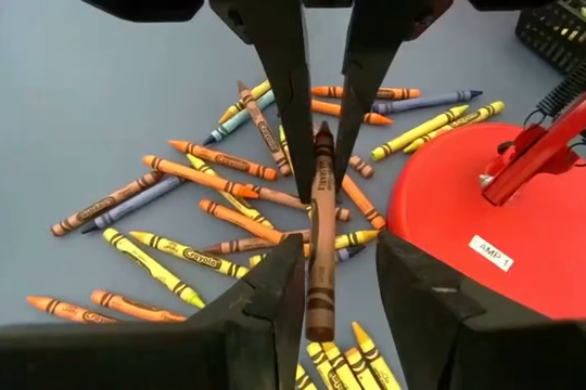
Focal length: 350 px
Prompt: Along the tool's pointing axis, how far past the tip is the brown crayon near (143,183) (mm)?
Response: The along-axis distance from the fingertips to the brown crayon near (143,183) works out to 155 millimetres.

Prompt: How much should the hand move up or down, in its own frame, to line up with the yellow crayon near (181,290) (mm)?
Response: In the tool frame, the vertical correction needed to align with the yellow crayon near (181,290) is 85 millimetres down.

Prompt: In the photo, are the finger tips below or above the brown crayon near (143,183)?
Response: The finger tips appear below the brown crayon near (143,183) in the photo.

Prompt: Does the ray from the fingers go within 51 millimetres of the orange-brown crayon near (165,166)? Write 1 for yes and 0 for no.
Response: 0

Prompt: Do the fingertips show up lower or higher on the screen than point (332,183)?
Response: The fingertips are lower in the picture.

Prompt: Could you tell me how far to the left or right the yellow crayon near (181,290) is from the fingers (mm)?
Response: Seen from the wrist camera, the yellow crayon near (181,290) is offset from the fingertips by 94 millimetres left.

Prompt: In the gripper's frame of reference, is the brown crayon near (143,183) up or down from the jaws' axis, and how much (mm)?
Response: The up/down move of the end effector in its own frame that lines it up with the brown crayon near (143,183) is 29 millimetres down.

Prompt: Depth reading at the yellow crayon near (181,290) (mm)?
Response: Measured from the camera, the yellow crayon near (181,290) is 232 millimetres away.

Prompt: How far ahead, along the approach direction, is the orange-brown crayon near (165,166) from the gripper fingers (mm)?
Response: The forward distance from the fingertips along the approach axis to the orange-brown crayon near (165,166) is 155 millimetres.

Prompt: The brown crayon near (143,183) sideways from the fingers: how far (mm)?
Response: Measured left/right from the fingertips, the brown crayon near (143,183) sits 134 millimetres left.

